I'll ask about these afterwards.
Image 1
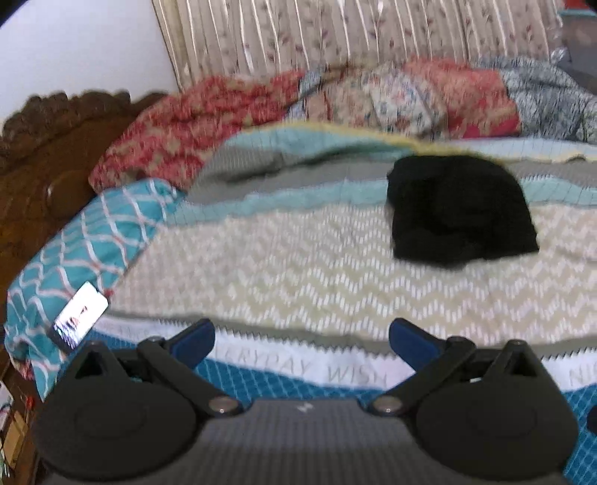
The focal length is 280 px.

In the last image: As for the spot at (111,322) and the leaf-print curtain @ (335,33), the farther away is the leaf-print curtain @ (335,33).
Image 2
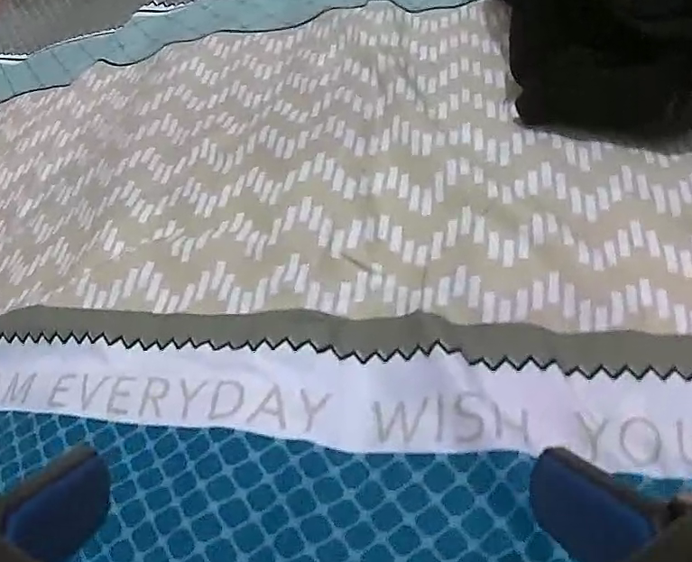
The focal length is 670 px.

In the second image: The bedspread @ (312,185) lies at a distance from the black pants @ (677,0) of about 21.1 centimetres.
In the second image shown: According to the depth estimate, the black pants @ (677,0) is 28.5 centimetres from the camera.
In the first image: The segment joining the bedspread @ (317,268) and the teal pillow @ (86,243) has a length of 55.3 centimetres.
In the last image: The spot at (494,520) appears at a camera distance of 20.9 centimetres.
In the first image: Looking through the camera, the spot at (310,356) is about 27.1 centimetres away.
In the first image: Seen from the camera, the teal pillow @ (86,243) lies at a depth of 50.6 centimetres.
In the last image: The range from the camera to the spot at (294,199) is 33.2 centimetres.
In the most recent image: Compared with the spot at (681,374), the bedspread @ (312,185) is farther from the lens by 10.8 centimetres.
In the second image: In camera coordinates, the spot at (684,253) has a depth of 26.1 centimetres.
